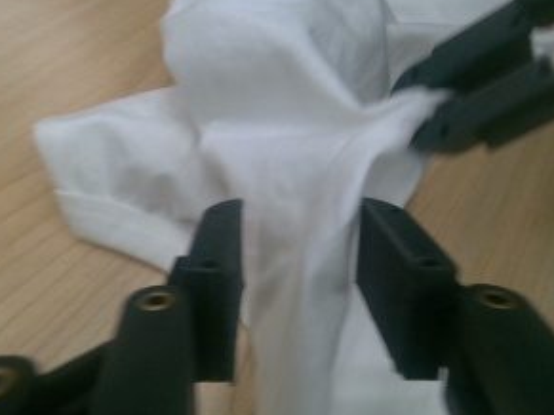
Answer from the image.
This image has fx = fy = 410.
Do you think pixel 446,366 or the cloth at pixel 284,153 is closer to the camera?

Pixel 446,366.

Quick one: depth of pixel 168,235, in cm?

15.9 cm.

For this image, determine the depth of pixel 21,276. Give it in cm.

14.8 cm.

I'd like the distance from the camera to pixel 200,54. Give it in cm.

13.8 cm.

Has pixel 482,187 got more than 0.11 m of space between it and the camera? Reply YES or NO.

YES.

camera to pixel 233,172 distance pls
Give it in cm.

14.2 cm.

